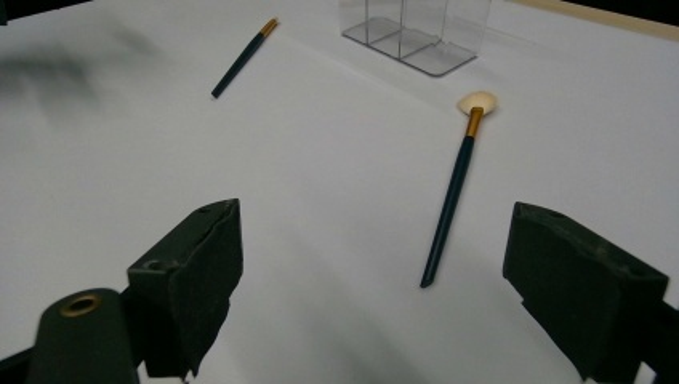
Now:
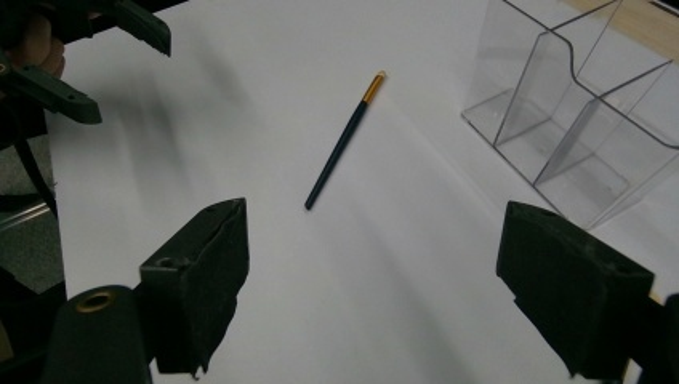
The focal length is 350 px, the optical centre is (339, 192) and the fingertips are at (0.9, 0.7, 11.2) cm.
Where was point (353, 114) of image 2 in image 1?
[252, 40]
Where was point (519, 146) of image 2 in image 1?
[387, 42]
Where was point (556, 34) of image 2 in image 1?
out of view
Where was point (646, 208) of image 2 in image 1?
[482, 62]
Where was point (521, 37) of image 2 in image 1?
out of view
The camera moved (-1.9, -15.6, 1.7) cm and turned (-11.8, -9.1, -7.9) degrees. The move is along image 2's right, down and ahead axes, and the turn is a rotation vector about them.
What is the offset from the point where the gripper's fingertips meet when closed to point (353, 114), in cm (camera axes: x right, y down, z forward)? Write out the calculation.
In image 1: (252, 40)
Lens distortion: small
Corrected for the turn = (252, 40) rotated by (11.8, 9.1, 7.9) degrees = (331, -59)
Shift in y = -59 - 114 = -173 px
Pixels from centre = -59 - 192 = -251 px
Depth = (focal length * move down - pixels from centre * move ahead) / shift = (350 * (-15.6) - (-251) * 1.7) / (-173) = (-5460 - (-426.7)) / (-173) = -5033.3 / (-173) = 29.1 cm
Right of the camera = (x - centre x) * depth / focal length = (353 - 339) * 29.1 / 350 = 1.2 cm
Down from the camera = (y - centre y) * depth / focal length = (114 - 192) * 29.1 / 350 = -6.5 cm
Offset = (right, down, depth) - fingertips = (1.2, -6.5, 29.1) - (0.9, 0.7, 11.2) = (0.3, -7.2, 17.9) cm
Between the fingers? no
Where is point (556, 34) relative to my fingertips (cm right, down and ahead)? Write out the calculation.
In image 1: out of view, so can't triangulate
Depth by eye: about 17.4 cm
Right of the camera: about 10.9 cm
Down from the camera: about -8.0 cm
Offset = (right, down, depth) - fingertips = (10.9, -8.0, 17.4) - (0.9, 0.7, 11.2) = (10.0, -8.7, 6.2) cm
Between the fingers? no
